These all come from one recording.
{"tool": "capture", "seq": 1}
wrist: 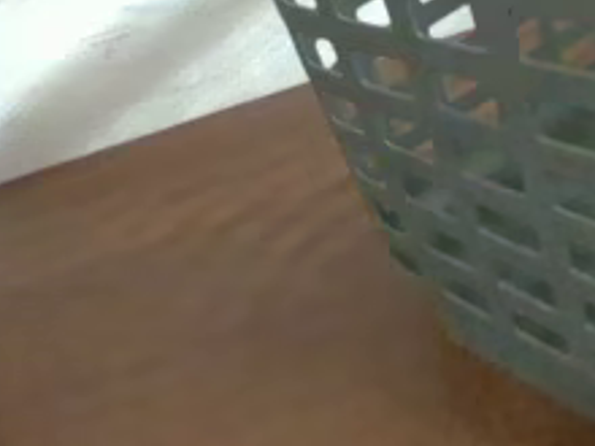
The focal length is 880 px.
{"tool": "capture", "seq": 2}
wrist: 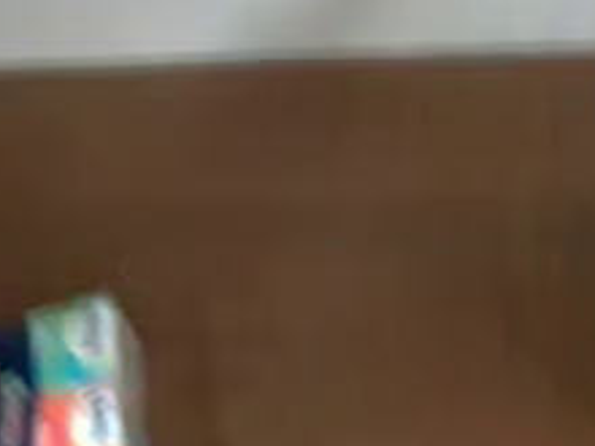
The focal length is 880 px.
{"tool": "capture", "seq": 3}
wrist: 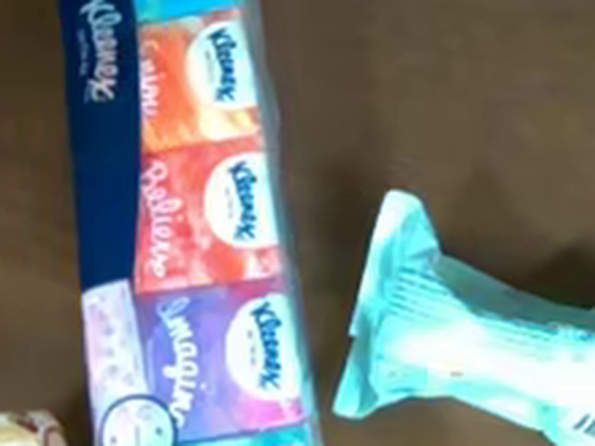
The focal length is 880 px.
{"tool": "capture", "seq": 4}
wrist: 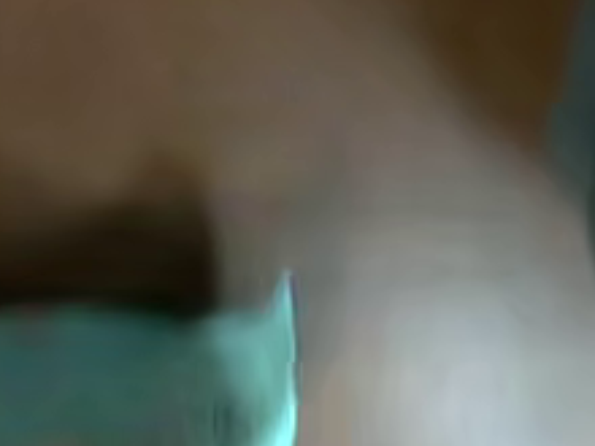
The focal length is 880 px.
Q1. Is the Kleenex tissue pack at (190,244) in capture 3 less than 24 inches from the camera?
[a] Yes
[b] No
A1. a

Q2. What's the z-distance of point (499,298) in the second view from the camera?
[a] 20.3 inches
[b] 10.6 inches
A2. a

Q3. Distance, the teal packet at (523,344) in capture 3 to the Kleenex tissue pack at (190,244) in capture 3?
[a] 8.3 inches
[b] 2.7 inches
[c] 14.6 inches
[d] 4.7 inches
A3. d

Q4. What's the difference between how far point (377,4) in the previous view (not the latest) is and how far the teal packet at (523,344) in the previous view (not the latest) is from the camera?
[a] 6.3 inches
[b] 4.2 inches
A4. b

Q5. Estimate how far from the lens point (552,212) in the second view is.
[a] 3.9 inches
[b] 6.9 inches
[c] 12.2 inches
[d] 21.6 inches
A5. d

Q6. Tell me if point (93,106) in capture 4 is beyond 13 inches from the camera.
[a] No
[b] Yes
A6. a

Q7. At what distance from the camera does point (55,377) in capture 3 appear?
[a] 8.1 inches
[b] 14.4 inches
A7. b

